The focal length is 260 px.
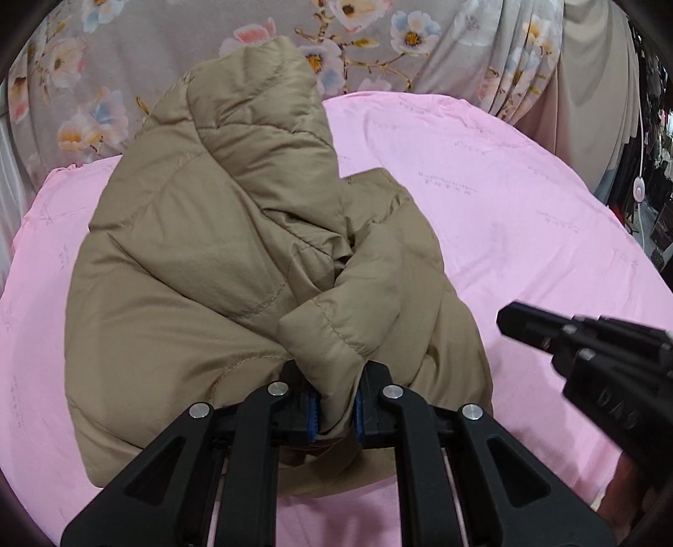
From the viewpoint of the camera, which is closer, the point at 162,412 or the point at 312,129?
the point at 162,412

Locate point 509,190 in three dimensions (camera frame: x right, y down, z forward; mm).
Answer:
(303, -144, 364)

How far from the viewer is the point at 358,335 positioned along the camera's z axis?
3.55 inches

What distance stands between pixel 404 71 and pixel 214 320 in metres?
0.826

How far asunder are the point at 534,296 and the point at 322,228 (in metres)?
0.236

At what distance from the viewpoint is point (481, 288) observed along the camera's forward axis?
22.3 cm

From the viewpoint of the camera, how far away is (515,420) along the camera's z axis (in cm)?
13.5

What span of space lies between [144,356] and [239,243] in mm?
75

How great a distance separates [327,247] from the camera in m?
0.124

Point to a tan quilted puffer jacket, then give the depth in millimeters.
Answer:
[218,269], 115 millimeters

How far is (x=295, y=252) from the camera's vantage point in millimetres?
120

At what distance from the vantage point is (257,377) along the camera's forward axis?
10.7 centimetres

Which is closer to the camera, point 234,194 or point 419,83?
point 234,194

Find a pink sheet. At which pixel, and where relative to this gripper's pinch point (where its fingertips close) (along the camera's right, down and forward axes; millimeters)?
(483,201), offset (218, -140, 198)

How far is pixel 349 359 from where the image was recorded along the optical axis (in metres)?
0.085

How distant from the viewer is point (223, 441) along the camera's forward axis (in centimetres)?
6.0

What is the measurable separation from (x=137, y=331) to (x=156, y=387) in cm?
3.0

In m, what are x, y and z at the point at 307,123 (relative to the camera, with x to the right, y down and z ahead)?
(-0.017, -0.085, 0.129)

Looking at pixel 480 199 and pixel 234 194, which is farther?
pixel 480 199
